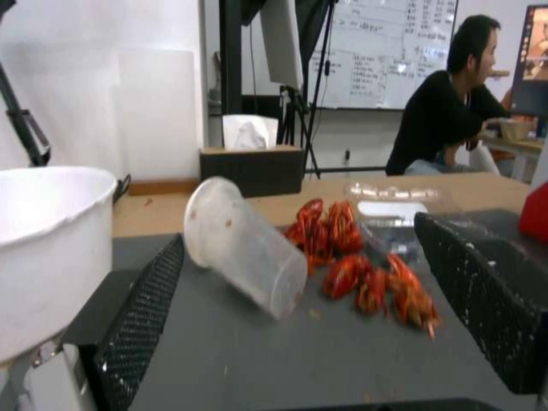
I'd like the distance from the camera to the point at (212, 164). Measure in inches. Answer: 22.3 inches.
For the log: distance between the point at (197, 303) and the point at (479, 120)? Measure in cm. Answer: 177.0 centimeters.
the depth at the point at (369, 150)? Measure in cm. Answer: 290.3 centimeters.
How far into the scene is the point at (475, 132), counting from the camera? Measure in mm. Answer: 1526 millimeters.
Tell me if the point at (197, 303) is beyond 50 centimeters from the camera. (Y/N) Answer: N.
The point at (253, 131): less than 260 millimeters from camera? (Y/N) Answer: N.
